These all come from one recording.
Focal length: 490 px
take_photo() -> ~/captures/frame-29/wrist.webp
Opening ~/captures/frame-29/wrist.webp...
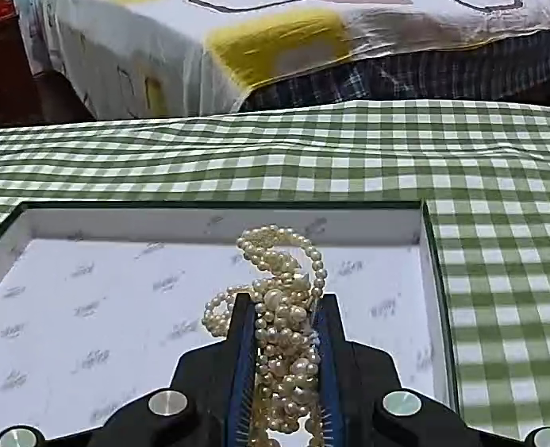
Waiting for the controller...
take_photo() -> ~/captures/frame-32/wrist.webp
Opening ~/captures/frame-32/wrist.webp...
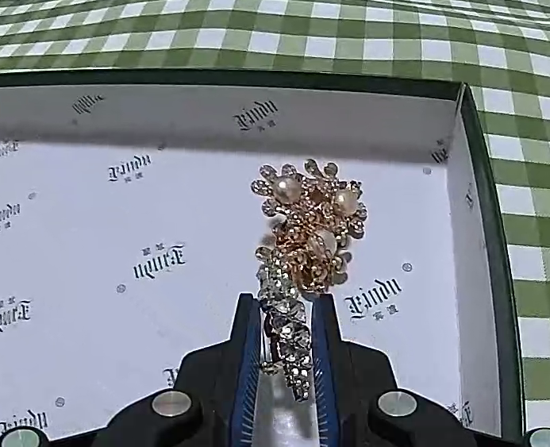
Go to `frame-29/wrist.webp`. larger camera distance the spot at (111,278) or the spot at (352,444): The spot at (111,278).
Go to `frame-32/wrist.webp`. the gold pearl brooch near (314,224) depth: 0.162 m.
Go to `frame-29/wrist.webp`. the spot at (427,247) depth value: 0.304 m.
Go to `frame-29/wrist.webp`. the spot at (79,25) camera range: 1.240 m.
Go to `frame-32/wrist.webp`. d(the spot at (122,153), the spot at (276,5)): 0.123 m.
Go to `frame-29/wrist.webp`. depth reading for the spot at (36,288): 0.346 m.
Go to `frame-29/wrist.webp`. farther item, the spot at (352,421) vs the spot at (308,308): The spot at (308,308).
